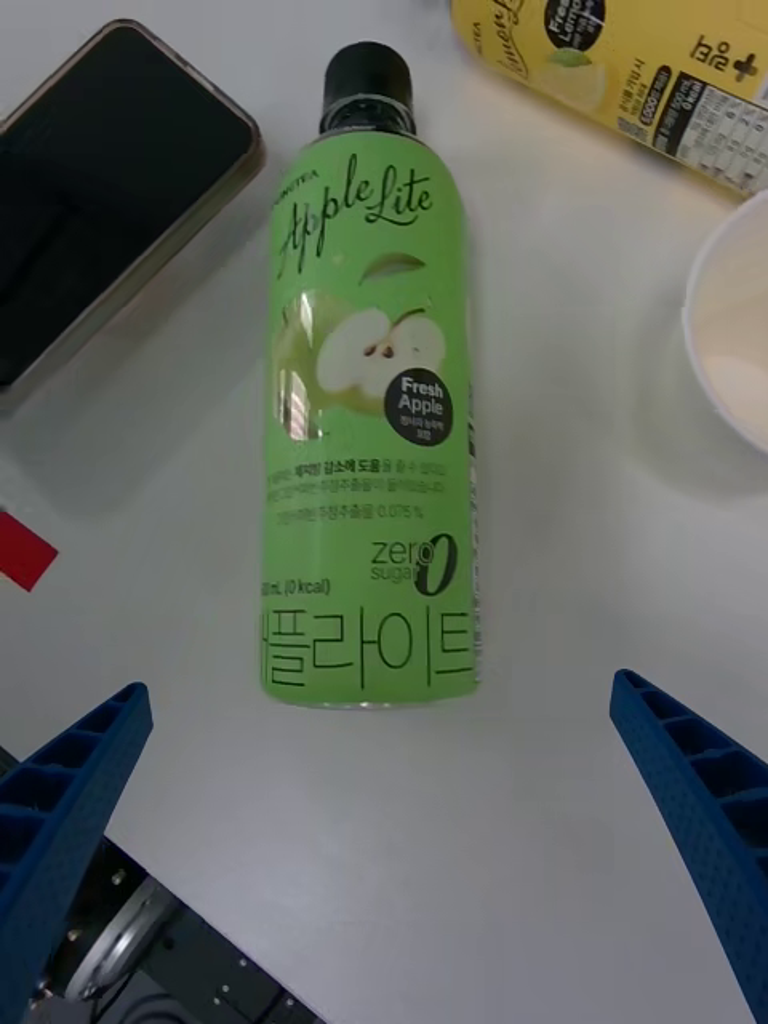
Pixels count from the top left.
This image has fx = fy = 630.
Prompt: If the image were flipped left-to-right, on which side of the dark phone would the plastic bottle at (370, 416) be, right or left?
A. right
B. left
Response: B. left

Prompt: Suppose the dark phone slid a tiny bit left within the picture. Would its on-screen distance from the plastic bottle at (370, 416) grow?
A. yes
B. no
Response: A. yes

